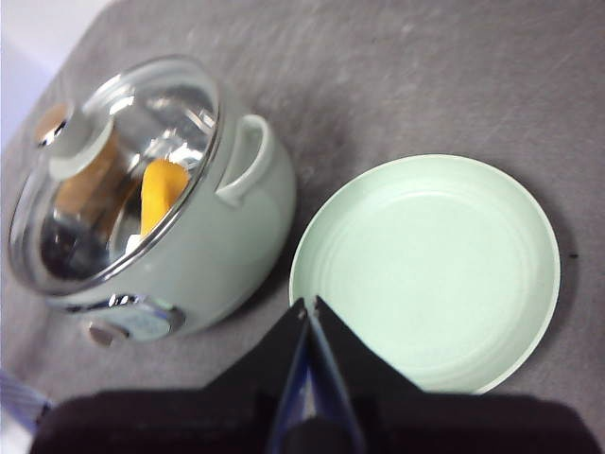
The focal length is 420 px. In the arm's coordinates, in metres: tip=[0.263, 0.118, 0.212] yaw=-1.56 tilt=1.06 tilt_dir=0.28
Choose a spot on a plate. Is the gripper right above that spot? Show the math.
Plate: pixel (431, 253)
Spot straight below the gripper: (436, 429)
Error right in the image ≈ 0.019 m
Error up in the image ≈ 0.124 m
Image right, in the arm's axes = (cos(yaw), sin(yaw)) = (cos(-1.56), sin(-1.56)) = (0.011, -1.000)
Image up, in the arm's axes = (-sin(yaw), cos(yaw)) = (1.000, 0.011)
Move = error right × image right + error up × image up = 0.019 × (0.011, -1.000) + 0.124 × (1.000, 0.011) = (0.124, -0.018) m
Goal = tip + move = (0.263, 0.118) + (0.124, -0.018) = (0.387, 0.100) m
Distance to move = √(0.124² + (-0.018)²) = 0.125 m
Lined up (within 0.02 m)? 0.125 ≥ 0.02, so no
